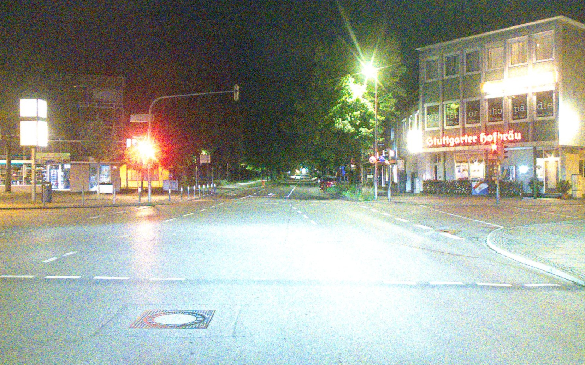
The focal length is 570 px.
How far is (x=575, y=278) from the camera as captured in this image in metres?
8.75

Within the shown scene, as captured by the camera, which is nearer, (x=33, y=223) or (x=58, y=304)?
(x=58, y=304)

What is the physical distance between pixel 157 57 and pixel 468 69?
114ft

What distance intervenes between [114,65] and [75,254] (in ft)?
167

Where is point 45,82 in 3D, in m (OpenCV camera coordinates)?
(-19.11, -7.37, 44.12)

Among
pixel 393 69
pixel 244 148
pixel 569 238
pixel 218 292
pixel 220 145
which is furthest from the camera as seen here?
pixel 244 148

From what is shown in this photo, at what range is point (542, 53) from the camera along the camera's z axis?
1360 inches

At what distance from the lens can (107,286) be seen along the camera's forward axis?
766 cm

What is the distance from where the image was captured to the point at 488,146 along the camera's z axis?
36.7 meters

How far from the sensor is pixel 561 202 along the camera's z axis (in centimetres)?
3053

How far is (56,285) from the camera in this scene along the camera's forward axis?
7.90 metres

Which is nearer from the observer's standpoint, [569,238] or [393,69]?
[569,238]

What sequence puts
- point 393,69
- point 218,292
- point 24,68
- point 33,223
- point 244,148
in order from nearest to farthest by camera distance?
1. point 218,292
2. point 33,223
3. point 393,69
4. point 24,68
5. point 244,148

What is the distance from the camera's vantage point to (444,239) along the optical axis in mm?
14062

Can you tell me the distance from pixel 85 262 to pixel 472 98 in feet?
107

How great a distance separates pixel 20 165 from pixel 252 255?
46226 millimetres

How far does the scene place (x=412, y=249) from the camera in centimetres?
1218

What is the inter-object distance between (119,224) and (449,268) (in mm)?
11729

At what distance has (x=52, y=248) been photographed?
39.5 ft

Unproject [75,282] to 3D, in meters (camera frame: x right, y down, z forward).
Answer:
(-3.08, 1.35, 8.11)

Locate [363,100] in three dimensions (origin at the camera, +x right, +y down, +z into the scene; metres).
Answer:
(4.86, -5.35, 38.83)

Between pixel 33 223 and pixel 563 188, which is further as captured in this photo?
pixel 563 188

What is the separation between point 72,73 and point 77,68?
2.15 metres
